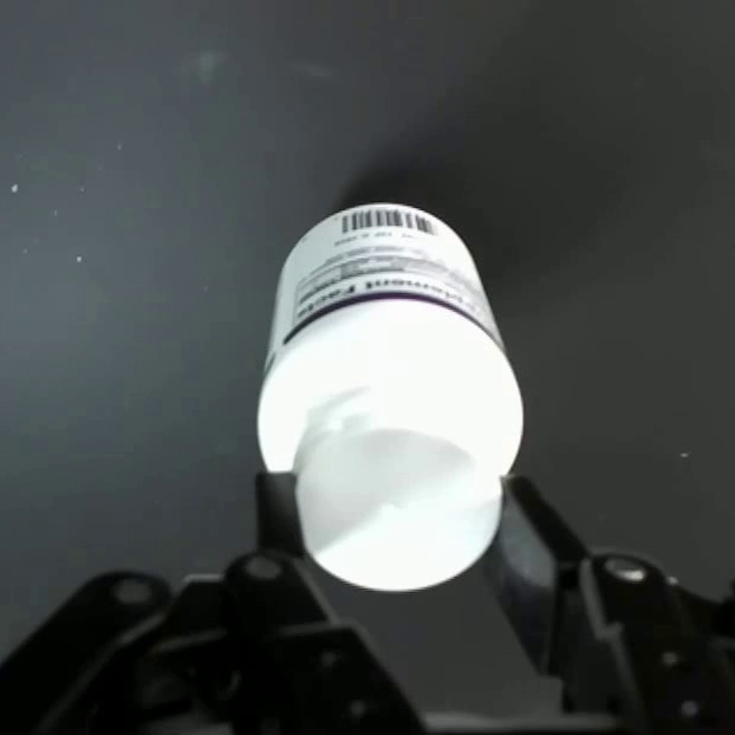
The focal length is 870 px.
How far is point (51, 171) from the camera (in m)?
0.280
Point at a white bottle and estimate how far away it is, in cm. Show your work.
Pixel: (392, 344)
Endpoints: (264, 377), (522, 420)
Span in pixels = sqrt((522 - 264)^2 + (420 - 377)^2) = 262 px
Real span: about 5.2 cm
Depth = focal length * real span / span in pixels = 870 * 5.2 / 262 = 17.3 cm
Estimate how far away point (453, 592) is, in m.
0.338
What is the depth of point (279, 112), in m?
0.261
